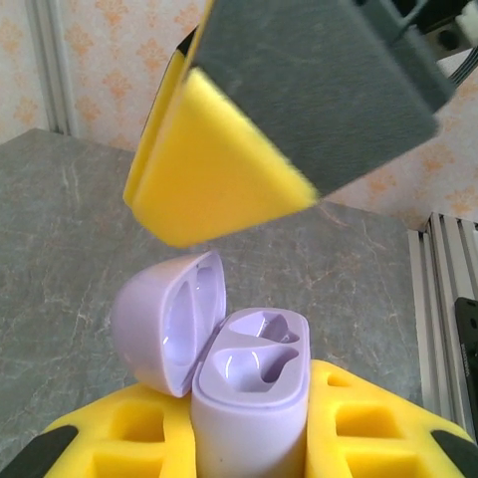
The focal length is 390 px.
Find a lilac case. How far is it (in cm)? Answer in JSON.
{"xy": [252, 398], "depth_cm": 6.1}
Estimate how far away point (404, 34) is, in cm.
8.4
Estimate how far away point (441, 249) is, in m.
0.594
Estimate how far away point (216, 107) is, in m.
0.071
